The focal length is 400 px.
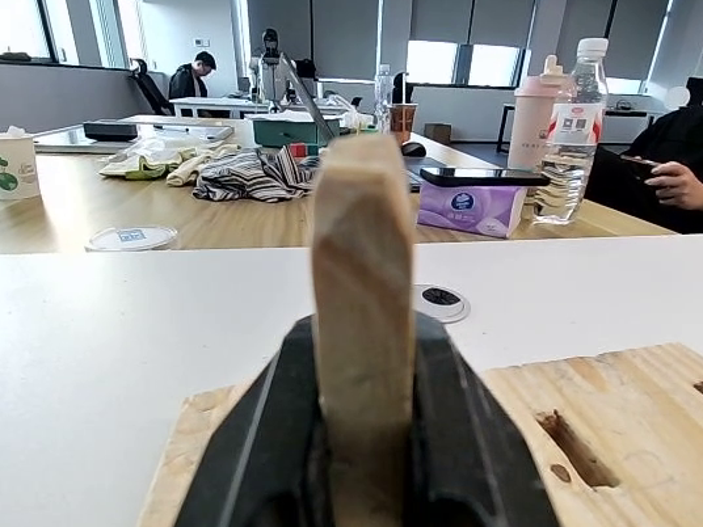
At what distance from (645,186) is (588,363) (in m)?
0.841

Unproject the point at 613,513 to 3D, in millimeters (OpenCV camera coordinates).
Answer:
(72, 69, 105)

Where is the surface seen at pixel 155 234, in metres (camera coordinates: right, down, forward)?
(-0.191, -0.028, 0.391)

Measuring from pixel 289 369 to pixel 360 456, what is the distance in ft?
0.059

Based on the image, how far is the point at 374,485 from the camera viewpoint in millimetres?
63

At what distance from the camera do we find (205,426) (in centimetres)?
13.6

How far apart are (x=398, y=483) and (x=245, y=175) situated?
0.543m

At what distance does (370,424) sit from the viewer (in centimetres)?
6.0

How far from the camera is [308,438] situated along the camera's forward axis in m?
0.056

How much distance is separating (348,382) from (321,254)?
0.063 feet

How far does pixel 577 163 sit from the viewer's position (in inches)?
21.07

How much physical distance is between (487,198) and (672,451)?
352 millimetres

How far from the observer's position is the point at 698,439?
0.421ft

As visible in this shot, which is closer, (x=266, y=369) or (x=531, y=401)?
(x=266, y=369)

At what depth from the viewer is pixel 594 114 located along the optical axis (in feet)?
1.711

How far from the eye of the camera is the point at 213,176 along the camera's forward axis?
545 mm

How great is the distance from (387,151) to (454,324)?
7.59 inches

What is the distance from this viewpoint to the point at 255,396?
6.3 centimetres

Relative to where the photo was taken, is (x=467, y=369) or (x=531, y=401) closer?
(x=467, y=369)

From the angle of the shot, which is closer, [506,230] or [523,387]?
[523,387]

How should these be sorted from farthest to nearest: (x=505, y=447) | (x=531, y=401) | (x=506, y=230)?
(x=506, y=230) > (x=531, y=401) > (x=505, y=447)

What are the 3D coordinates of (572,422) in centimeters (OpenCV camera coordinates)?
(7.5, 5.4, 13.2)

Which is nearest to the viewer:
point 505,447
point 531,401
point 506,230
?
point 505,447
